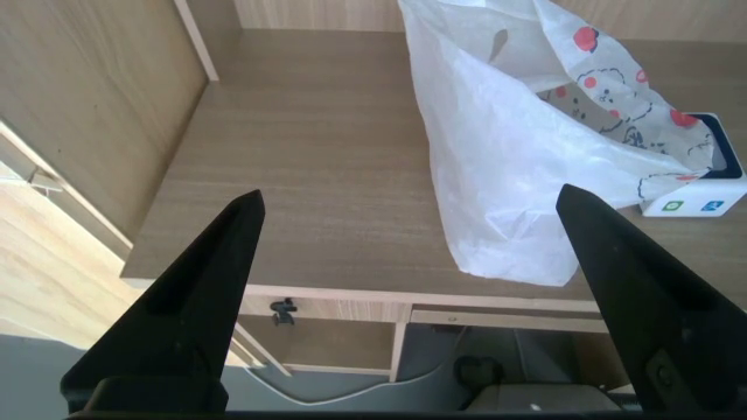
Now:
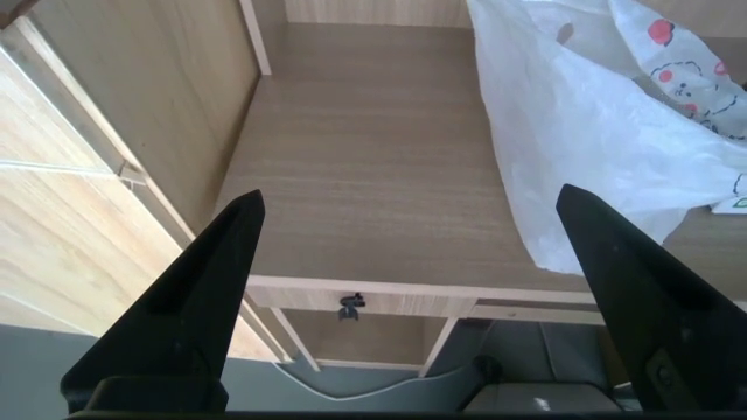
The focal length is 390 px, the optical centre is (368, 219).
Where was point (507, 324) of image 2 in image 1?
[480, 328]
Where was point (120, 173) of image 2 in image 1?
[31, 179]
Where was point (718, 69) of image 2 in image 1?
[639, 77]
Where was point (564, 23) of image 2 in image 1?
[499, 29]
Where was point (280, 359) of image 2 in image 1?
[249, 364]
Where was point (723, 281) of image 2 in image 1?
hidden
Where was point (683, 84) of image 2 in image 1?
[606, 91]
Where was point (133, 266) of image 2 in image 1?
[75, 271]
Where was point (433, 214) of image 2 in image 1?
[366, 218]
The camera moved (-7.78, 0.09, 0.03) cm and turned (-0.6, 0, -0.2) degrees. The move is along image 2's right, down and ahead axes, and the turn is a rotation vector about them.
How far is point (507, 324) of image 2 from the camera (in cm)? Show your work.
Same point in image 1: (480, 328)
Lens distortion: small
Corrected for the turn = (480, 328) rotated by (0.6, 0, 0.2) degrees = (479, 324)
Parallax in x = 479 - 507 = -28 px
Pixels from centre = 479 - 368 = 111 px
Depth = (focal length × move right - pixels from centre × move ahead) / parallax = (390 × (-7.78) - 111 × 0.03) / (-28) = (-3034.2 - 3.33) / (-28) = -3037.53 / (-28) = 108.5 cm
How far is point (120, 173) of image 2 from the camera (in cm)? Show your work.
Same point in image 1: (31, 179)
Lens distortion: small
Corrected for the turn = (31, 179) rotated by (0.6, 0, 0.2) degrees = (31, 174)
Parallax in x = 31 - 120 = -89 px
Pixels from centre = 31 - 368 = -337 px
Depth = (focal length × move right - pixels from centre × move ahead) / parallax = (390 × (-7.78) - (-337) × 0.03) / (-89) = (-3034.2 - (-10.11)) / (-89) = -3024.09 / (-89) = 34.0 cm
